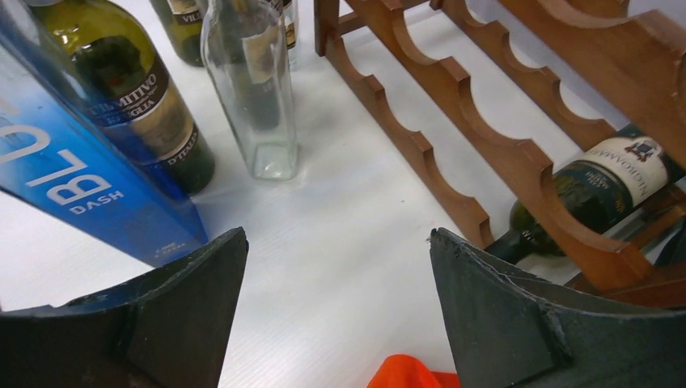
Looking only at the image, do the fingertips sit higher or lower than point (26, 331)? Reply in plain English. The fingertips are higher in the image.
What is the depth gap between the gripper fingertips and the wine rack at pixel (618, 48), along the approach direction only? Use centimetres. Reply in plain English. Along the tool axis, the wine rack at pixel (618, 48) sits beyond the tool tip by 8.2 cm.
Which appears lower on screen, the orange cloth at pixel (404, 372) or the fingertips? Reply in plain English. In the image, the orange cloth at pixel (404, 372) appears lower than the fingertips.
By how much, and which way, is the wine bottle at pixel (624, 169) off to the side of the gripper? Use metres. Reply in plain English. Measured sideways from the fingers, the position of the wine bottle at pixel (624, 169) is 0.274 m to the right.
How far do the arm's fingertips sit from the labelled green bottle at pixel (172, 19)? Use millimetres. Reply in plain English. The gap between the jaw tips and the labelled green bottle at pixel (172, 19) is about 384 mm.
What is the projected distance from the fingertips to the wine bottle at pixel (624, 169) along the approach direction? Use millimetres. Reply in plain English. Along the tool axis, the wine bottle at pixel (624, 169) sits beyond the tool tip by 148 mm.
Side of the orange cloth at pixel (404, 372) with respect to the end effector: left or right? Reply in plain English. Relative to the end effector, the orange cloth at pixel (404, 372) falls on the right.
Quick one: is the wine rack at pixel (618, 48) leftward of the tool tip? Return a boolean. false
